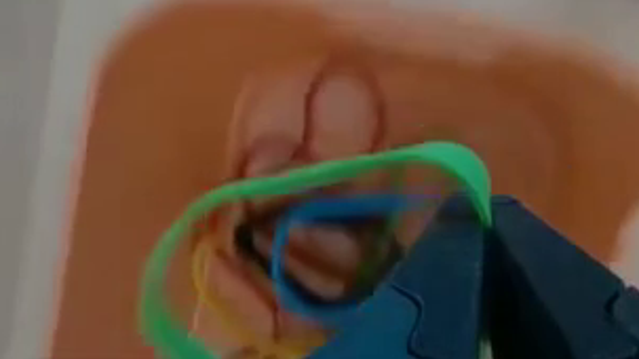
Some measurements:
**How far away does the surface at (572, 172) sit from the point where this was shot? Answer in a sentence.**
The surface at (572, 172) sits 22 centimeters from the camera.

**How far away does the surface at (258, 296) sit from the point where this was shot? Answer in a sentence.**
The surface at (258, 296) sits 25 centimeters from the camera.

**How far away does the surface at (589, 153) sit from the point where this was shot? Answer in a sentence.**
The surface at (589, 153) sits 21 centimeters from the camera.

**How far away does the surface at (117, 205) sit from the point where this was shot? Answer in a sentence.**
The surface at (117, 205) sits 19 centimeters from the camera.

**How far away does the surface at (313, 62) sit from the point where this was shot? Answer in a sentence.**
The surface at (313, 62) sits 23 centimeters from the camera.

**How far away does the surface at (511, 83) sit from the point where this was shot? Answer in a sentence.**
The surface at (511, 83) sits 22 centimeters from the camera.

